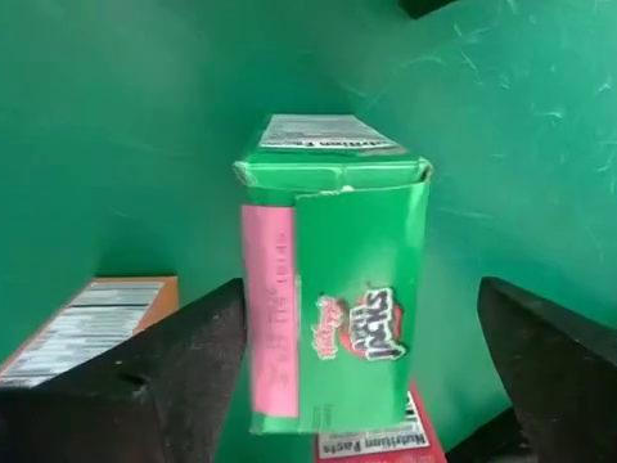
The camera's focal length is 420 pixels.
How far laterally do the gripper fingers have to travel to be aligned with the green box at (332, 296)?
left by 0.011 meters

